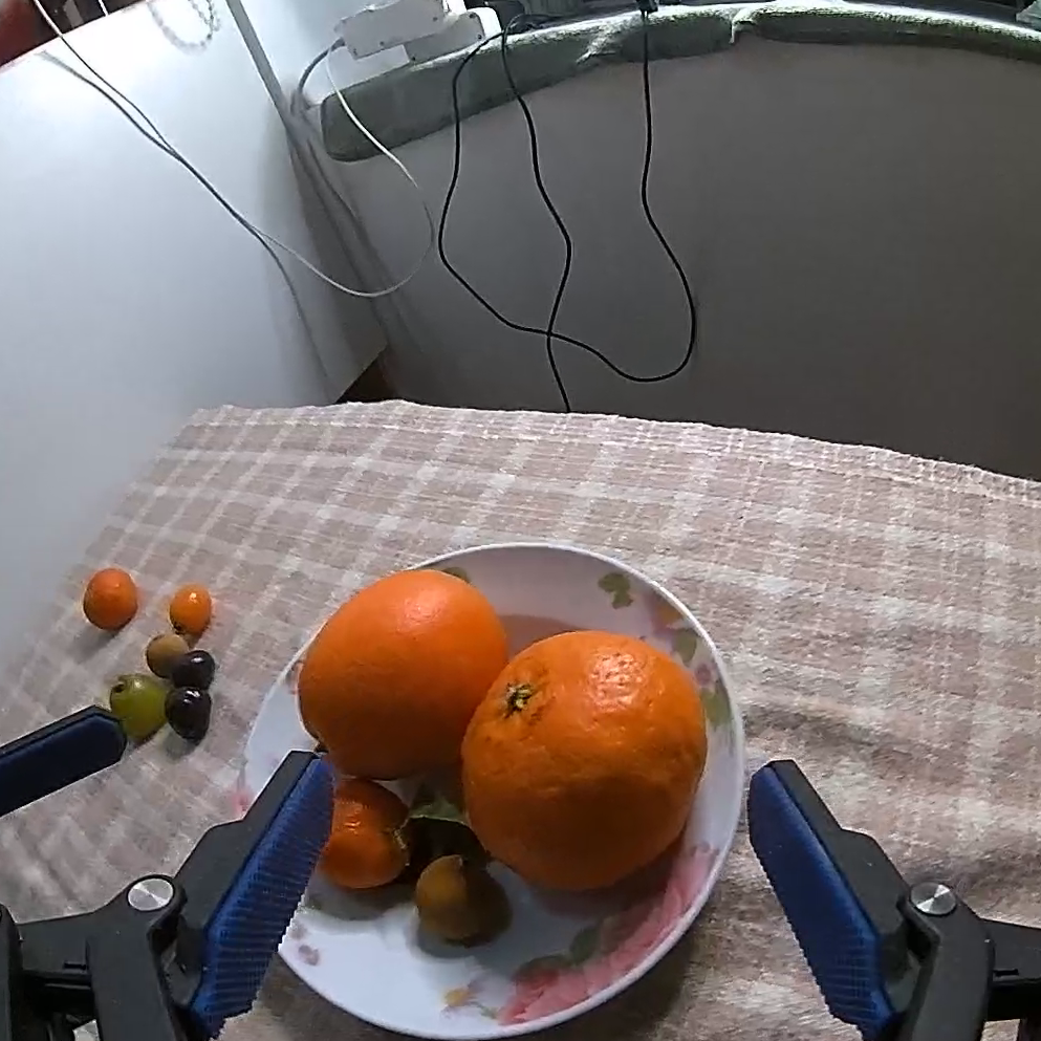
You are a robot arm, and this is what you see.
Operator: For the green fruit at (138, 696) and the large orange at (586, 739) to be equally far from the camera by moving only the large orange at (586, 739), should the large orange at (586, 739) go away from the camera or toward the camera?
Robot: Away from the camera.
Operator: Seen from the camera, is the motion right or left when the hand shifts sideways from where the green fruit at (138, 696) is to where the large orange at (586, 739) is?
Robot: Right.
Operator: If some code reports x(the large orange at (586, 739)) < x(the green fruit at (138, 696)) for this photo, which way across the image, left or right, does its x-axis run?
Robot: Left.
Operator: If the green fruit at (138, 696) and the large orange at (586, 739) were lined up directly in front of the lens without changing how far each is from it, which would be at least partly hidden, the large orange at (586, 739) or the green fruit at (138, 696)?
Robot: The green fruit.
